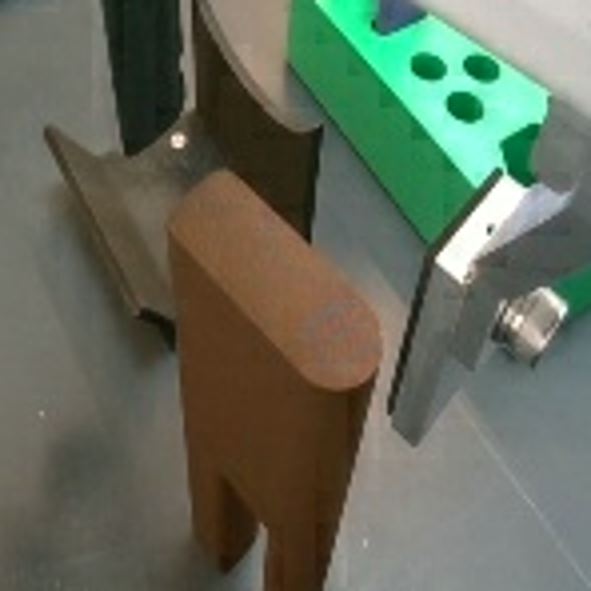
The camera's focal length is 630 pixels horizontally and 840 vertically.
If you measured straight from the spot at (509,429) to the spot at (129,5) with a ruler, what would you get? 25.1 cm
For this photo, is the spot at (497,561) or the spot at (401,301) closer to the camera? the spot at (497,561)
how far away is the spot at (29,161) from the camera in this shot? 39.0 cm
